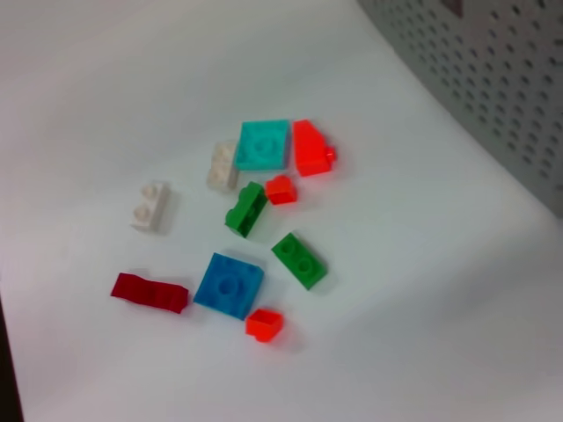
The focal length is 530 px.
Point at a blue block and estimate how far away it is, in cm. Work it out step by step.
Position in the image: (230, 286)
Endpoints: (220, 310), (238, 260)
Apparent size = sqrt((238 - 220)**2 + (310 - 260)**2) = 53 px
Real size ~ 3.0 cm
Distance from the camera = focal length * real size / apparent size = 530 * 3.0 / 53 = 30.0 cm
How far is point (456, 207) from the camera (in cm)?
29.5
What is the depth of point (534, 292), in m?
0.27
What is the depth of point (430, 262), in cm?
28.7
